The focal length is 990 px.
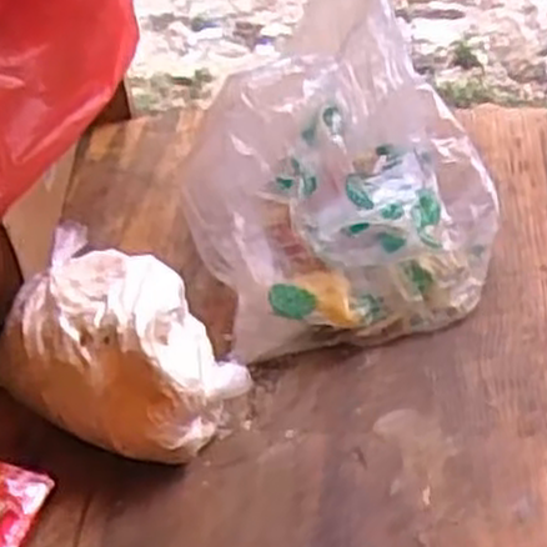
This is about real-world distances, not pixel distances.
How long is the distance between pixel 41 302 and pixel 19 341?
0.094 feet

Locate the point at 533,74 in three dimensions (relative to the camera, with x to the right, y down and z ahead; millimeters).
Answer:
(601, -460, 2253)

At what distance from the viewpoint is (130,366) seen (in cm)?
63.0

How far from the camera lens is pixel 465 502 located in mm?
634

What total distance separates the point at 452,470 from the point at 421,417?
0.156 feet

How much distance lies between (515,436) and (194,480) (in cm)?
21.7

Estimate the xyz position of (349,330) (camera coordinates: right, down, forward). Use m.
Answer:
(0.055, 0.041, 0.721)

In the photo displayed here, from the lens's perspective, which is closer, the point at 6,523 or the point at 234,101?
the point at 6,523

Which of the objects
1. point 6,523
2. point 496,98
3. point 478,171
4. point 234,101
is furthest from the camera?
point 496,98

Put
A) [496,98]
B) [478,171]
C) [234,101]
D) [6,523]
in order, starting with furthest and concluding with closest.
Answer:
[496,98] → [478,171] → [234,101] → [6,523]

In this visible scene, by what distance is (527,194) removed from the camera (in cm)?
81.5

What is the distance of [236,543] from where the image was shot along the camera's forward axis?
627 millimetres

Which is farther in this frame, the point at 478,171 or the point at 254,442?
the point at 478,171

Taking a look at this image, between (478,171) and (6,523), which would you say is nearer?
(6,523)

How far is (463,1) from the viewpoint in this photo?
8.110 ft

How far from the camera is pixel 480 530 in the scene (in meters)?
0.62

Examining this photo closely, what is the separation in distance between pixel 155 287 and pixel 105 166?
10.38 inches

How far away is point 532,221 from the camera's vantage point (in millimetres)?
793

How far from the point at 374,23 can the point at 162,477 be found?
376 mm

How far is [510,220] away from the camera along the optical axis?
0.80 meters

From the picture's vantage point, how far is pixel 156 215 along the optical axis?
32.70 inches

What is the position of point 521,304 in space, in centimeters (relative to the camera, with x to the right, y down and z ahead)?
(18.9, 2.3, 74.9)
